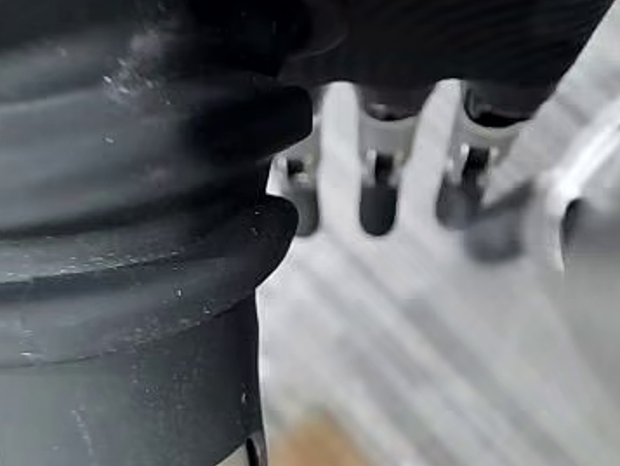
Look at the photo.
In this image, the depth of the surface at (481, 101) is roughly 14 centimetres.
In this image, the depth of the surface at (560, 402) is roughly 57 centimetres.
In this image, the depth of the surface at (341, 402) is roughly 66 centimetres.
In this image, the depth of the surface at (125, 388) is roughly 6 centimetres.
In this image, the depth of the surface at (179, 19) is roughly 6 centimetres.
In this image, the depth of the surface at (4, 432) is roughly 7 centimetres.
